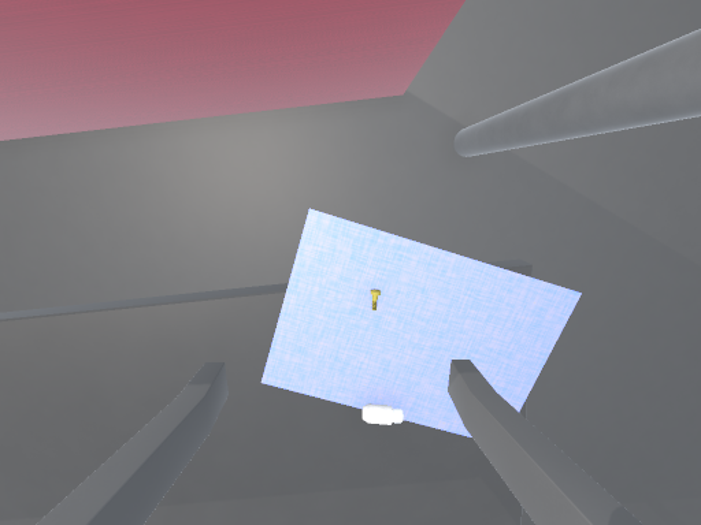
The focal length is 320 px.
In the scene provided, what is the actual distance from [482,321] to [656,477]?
183.1cm

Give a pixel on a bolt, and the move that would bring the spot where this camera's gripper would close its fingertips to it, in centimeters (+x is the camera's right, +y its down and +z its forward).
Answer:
(374,297), offset (3.1, -1.8, 19.2)

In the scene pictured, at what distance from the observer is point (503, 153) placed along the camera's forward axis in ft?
3.478

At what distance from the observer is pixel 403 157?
1061 millimetres

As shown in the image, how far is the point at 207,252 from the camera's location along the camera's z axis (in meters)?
1.138

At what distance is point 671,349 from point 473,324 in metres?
1.454

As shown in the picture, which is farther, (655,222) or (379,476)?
(655,222)

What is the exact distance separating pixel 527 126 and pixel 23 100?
1.056 meters

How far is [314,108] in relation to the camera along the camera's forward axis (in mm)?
1021

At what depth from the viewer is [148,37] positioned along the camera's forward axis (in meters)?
0.480

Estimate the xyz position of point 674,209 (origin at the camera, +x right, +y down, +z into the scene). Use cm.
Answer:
(112.7, -18.3, 111.2)

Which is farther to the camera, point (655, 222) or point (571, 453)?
point (571, 453)

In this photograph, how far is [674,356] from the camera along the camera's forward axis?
126.0 cm

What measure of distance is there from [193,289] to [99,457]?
32.33 inches

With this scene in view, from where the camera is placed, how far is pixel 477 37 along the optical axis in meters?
0.973

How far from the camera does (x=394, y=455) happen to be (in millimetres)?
411

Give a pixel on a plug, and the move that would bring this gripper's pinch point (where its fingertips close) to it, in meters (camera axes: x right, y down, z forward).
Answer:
(382, 414), offset (0.043, 0.122, 0.218)

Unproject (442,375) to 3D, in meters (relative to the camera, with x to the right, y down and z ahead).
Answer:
(0.110, 0.134, 0.380)

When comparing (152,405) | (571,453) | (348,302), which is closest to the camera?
(348,302)
